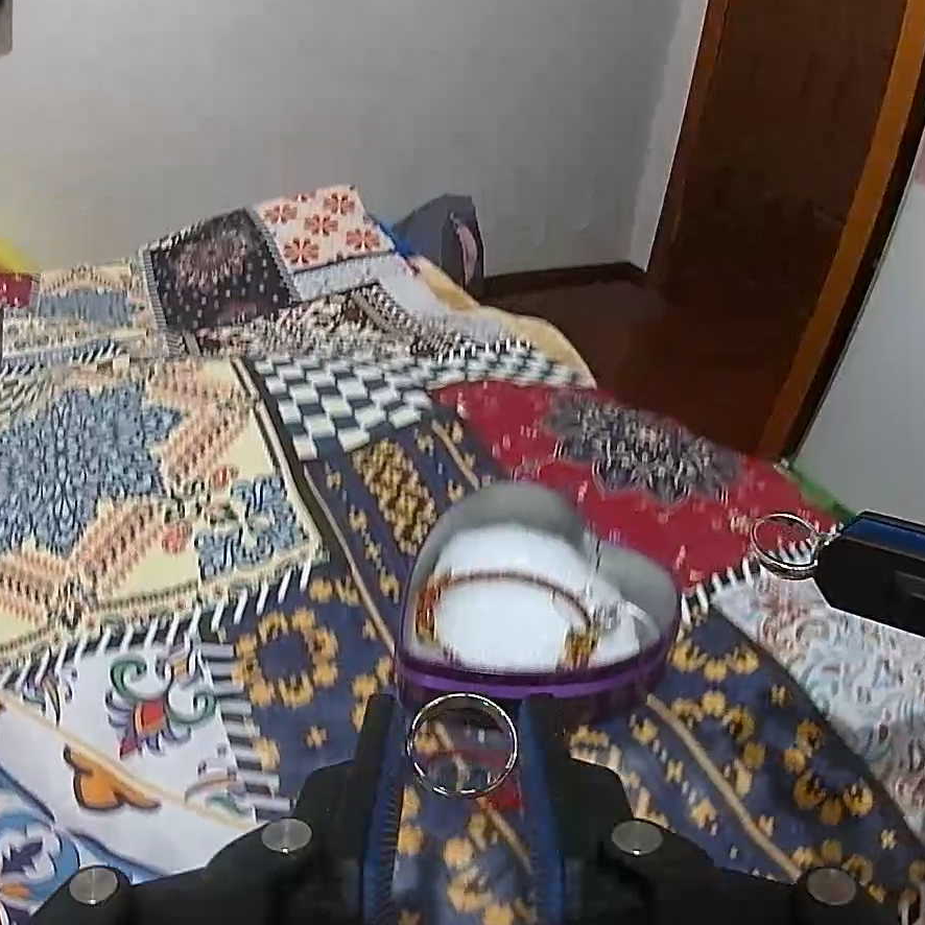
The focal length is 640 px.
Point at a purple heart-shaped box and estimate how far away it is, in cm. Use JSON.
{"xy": [599, 689], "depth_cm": 20.0}
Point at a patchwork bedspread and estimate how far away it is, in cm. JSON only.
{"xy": [77, 552], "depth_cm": 25.1}
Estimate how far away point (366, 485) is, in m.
0.30
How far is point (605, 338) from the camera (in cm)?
181.8
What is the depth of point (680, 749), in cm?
20.7
